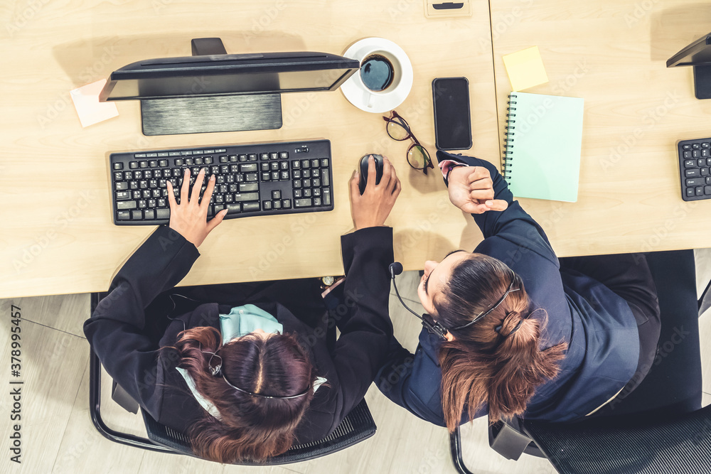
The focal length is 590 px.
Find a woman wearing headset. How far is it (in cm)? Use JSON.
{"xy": [246, 335], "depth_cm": 108.5}
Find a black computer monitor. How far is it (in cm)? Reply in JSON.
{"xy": [222, 87], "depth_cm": 108.3}
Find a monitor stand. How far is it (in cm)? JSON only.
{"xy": [210, 107], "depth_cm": 116.0}
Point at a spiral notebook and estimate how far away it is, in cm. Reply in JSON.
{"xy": [542, 146], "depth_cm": 121.0}
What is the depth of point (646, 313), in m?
1.276
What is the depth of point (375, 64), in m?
1.174
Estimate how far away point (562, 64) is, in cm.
121.5
